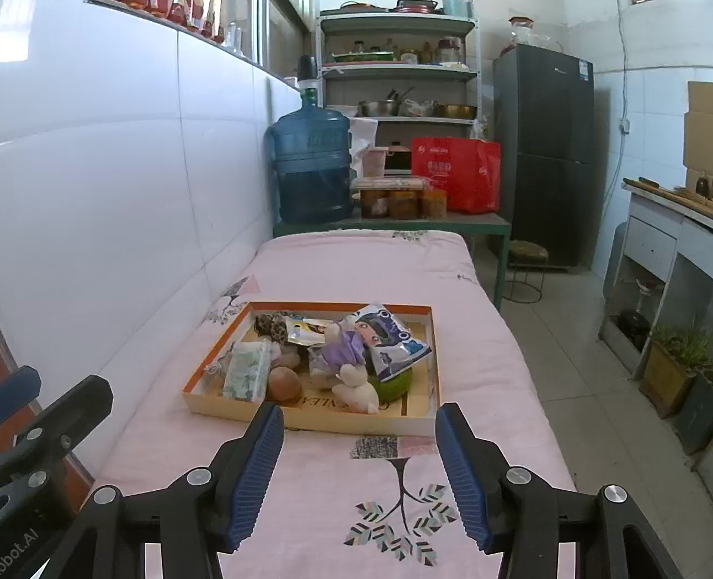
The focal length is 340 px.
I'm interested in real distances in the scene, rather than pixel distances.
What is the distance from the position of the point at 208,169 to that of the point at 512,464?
74.3 centimetres

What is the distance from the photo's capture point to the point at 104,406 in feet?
0.353

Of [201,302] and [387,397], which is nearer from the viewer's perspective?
[387,397]

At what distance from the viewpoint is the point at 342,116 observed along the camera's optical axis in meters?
1.022

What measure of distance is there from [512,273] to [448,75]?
1387mm

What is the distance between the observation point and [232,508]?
0.064m

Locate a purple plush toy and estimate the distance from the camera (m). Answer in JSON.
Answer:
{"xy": [344, 349], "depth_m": 0.335}

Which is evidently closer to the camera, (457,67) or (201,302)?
(201,302)

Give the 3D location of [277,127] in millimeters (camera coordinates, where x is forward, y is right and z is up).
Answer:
(1023, -260, 542)

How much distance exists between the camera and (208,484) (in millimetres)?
68

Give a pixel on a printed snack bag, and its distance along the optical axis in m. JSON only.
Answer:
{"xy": [388, 338], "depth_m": 0.416}

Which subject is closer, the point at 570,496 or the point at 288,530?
the point at 570,496

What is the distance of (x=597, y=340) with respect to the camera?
131.8 centimetres

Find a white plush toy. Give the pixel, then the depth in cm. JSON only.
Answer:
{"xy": [360, 388], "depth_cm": 33.8}

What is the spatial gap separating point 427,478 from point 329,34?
256.2cm

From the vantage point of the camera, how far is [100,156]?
326mm

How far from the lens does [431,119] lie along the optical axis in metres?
1.902

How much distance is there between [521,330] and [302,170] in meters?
1.167

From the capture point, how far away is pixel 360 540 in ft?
0.748

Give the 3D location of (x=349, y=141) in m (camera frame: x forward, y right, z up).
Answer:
(1.119, -0.026, 0.520)
